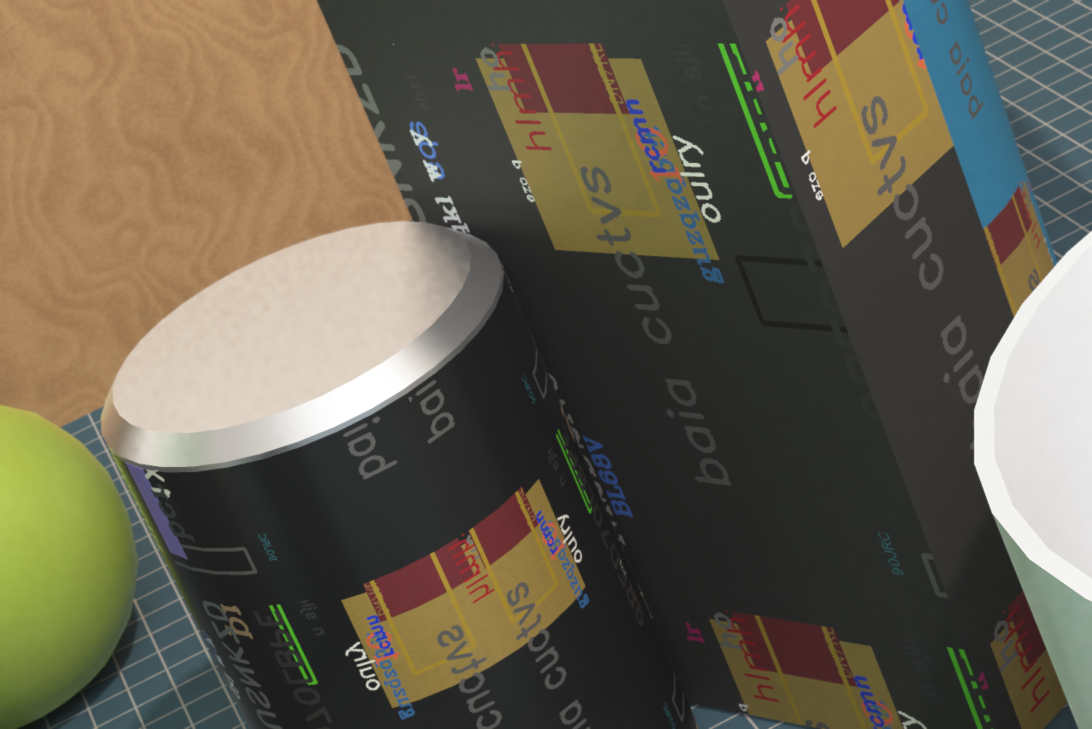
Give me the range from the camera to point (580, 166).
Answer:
The distance between the lens and point (580, 166) is 54.4 centimetres.
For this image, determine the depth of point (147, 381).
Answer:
Relative to the camera, point (147, 381) sits at a depth of 55.8 centimetres.
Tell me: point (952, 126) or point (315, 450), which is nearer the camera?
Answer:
Looking at point (952, 126) and point (315, 450), what sits nearer the lens is point (315, 450).
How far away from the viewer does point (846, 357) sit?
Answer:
In this image, the depth of point (846, 357) is roughly 52.7 centimetres.
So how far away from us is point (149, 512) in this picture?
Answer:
The camera's distance to point (149, 512) comes out to 54.9 centimetres.
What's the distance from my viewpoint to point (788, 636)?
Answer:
The camera is separated from point (788, 636) by 58.2 centimetres.
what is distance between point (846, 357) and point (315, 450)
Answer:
As the crow flies, point (846, 357) to point (315, 450) is 8.7 centimetres.
